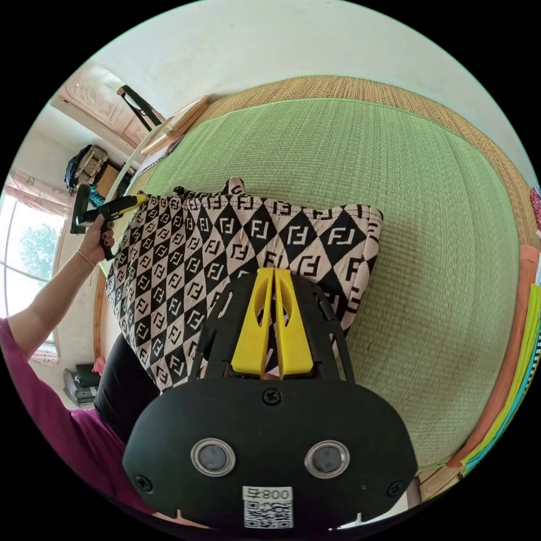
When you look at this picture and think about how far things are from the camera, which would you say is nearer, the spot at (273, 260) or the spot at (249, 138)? spot at (273, 260)
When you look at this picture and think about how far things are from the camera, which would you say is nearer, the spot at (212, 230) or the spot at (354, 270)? spot at (354, 270)
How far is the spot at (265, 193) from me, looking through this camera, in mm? 286
